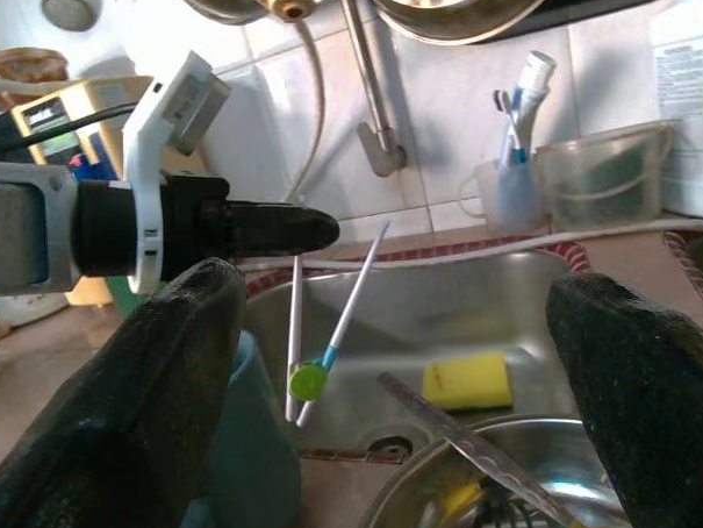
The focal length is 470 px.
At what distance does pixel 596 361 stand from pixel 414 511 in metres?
0.149

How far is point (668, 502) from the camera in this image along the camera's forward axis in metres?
0.065

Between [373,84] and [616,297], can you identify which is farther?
[373,84]

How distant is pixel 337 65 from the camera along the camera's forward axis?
596 mm

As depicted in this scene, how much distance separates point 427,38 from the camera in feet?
1.732

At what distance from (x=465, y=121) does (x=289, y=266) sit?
0.299 meters

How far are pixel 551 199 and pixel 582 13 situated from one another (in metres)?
0.197

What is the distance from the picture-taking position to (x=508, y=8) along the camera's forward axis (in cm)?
46.2

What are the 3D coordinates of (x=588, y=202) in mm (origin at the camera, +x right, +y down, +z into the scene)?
(227, -59, 442)

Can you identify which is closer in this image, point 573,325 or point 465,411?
point 573,325

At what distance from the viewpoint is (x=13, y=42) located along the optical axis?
2.498 ft

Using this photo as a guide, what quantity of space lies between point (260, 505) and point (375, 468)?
0.077 m

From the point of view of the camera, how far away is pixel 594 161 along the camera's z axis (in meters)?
0.434

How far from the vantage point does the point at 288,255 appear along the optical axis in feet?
0.911

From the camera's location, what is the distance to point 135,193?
0.217 metres

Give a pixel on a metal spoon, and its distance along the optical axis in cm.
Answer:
[451,420], 22.3 cm

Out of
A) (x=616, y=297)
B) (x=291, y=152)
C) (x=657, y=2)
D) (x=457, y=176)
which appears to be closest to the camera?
(x=616, y=297)

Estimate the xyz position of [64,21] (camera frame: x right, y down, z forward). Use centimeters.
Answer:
(-42.7, -36.1, 69.6)
